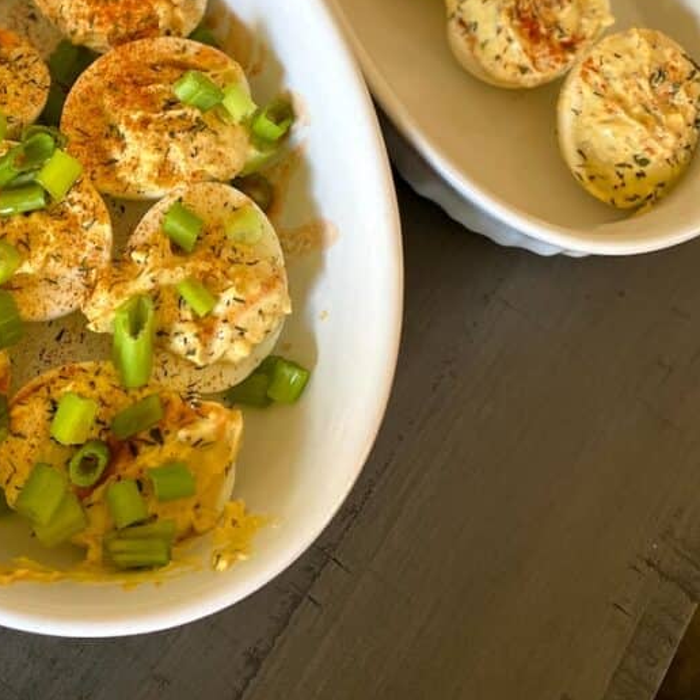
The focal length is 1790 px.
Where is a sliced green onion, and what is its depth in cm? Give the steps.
Location: (133, 339)
Edge pixels: (130, 387), (137, 295)
Size in pixels = sqrt((137 - 130)^2 + (387 - 295)^2) = 92 px
Physical size: about 2.1 cm
Distance from the camera = focal length * physical size / size in pixels = 1790 * 2.1 / 92 = 40.9 cm
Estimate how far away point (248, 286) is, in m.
0.424
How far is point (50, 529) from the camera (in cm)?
39.7
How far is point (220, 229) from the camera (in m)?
0.433
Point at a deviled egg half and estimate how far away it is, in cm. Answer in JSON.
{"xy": [115, 463], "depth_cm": 40.9}
